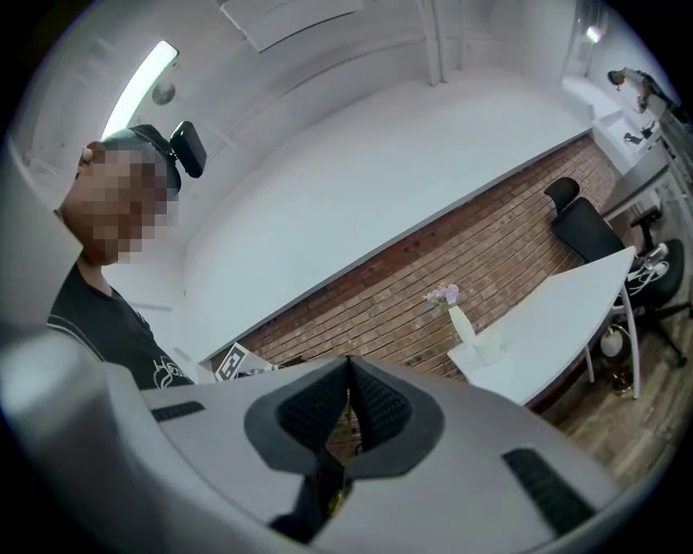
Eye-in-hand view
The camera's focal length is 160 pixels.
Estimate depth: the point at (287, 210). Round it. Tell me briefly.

The distance from the camera to the point at (287, 210) is 121 centimetres.

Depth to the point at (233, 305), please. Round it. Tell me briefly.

The estimated depth of the point at (233, 305) from the camera is 123 centimetres.

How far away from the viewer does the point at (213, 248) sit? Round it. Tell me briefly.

Looking through the camera, the point at (213, 248) is about 156 centimetres away.

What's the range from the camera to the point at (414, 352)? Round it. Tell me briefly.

The point at (414, 352) has a depth from the camera of 84 centimetres.

